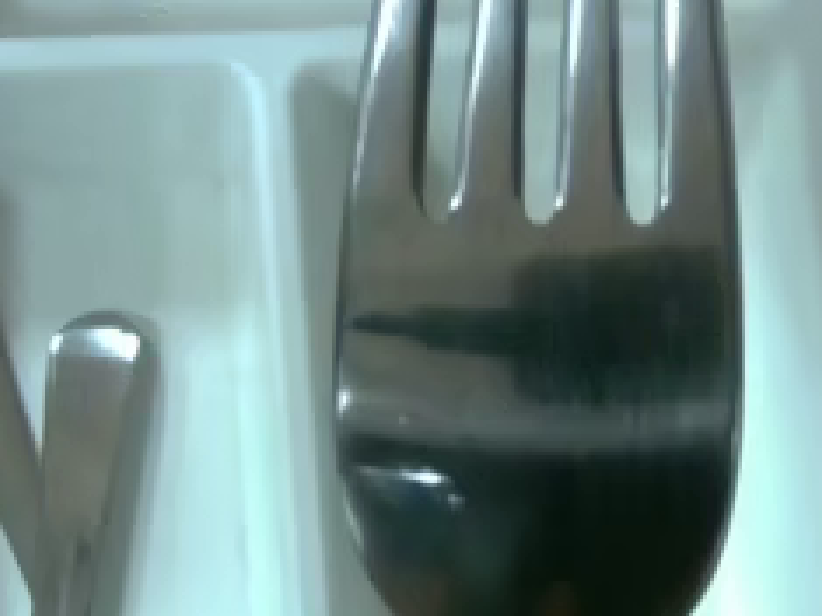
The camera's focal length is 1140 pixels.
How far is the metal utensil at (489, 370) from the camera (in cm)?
9.1
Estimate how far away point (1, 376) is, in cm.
24.1
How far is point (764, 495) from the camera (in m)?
0.244
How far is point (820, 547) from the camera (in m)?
0.224
